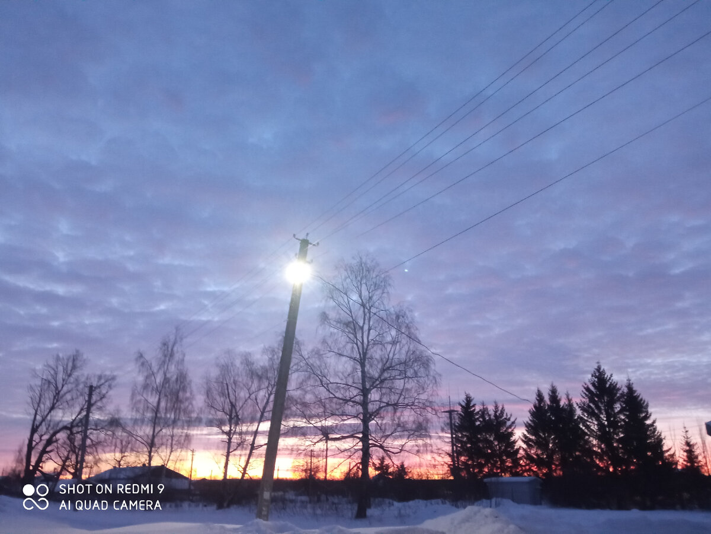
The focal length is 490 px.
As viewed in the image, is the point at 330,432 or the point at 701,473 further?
the point at 701,473

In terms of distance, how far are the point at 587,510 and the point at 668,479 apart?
9325 mm

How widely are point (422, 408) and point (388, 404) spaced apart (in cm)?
189

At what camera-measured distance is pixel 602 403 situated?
137ft

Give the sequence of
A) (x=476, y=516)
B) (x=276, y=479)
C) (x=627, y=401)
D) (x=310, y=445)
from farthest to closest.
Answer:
(x=276, y=479)
(x=627, y=401)
(x=310, y=445)
(x=476, y=516)

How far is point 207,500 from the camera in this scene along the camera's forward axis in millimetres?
41188

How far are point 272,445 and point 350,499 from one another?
826 inches

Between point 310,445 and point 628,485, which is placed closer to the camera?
point 310,445

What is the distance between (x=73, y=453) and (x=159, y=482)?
1362 centimetres

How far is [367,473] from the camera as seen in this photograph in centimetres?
2642

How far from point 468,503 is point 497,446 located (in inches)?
667

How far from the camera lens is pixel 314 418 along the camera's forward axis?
26766mm

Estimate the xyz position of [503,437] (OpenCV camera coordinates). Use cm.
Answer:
(1407, 1615, 4688)

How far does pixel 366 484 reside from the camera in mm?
26781

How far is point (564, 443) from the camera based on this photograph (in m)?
43.2

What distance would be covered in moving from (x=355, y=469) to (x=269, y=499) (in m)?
15.0

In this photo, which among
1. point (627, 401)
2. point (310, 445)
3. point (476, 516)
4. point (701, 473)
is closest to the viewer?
point (476, 516)

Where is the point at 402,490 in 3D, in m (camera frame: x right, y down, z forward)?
(3.31, 15.69, 34.78)

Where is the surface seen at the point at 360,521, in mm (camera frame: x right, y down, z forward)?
(265, 13403, 26047)

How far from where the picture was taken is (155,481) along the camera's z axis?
133 ft

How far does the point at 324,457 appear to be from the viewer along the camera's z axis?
26.8 metres

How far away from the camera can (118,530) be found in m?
13.1

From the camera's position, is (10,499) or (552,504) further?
(552,504)
